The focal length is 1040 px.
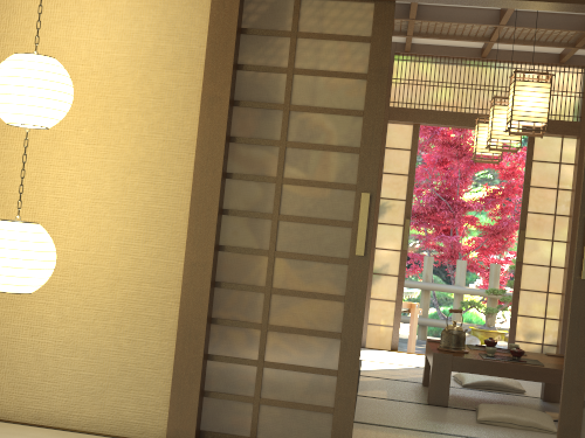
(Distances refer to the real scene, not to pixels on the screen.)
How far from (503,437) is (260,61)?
2.68 m

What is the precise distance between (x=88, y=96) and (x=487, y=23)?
4.50m

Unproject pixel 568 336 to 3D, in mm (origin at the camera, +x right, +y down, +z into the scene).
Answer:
(1271, 547, 4959)

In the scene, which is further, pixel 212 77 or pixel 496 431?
pixel 496 431

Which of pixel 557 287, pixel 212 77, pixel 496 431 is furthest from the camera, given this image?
pixel 557 287

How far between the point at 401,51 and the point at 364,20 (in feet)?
17.0

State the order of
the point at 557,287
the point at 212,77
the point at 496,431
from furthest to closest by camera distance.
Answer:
the point at 557,287
the point at 496,431
the point at 212,77

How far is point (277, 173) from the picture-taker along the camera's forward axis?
5.09 m

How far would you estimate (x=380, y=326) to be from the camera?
10.3 metres

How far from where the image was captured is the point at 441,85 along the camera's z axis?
10232 millimetres

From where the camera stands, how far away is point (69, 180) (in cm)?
505

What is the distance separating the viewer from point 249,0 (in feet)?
16.8

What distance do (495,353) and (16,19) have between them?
4.25 metres

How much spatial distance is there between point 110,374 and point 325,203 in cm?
134

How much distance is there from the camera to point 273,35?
16.7ft

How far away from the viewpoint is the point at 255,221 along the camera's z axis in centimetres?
510

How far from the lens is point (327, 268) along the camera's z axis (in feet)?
16.6

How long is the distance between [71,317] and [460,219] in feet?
28.7

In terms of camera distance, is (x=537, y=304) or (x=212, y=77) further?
(x=537, y=304)

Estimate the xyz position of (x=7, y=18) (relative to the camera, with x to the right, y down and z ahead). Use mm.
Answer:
(-1427, -1010, 5087)

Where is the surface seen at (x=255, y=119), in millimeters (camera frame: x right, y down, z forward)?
(-183, -490, 5106)

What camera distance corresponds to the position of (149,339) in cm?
500
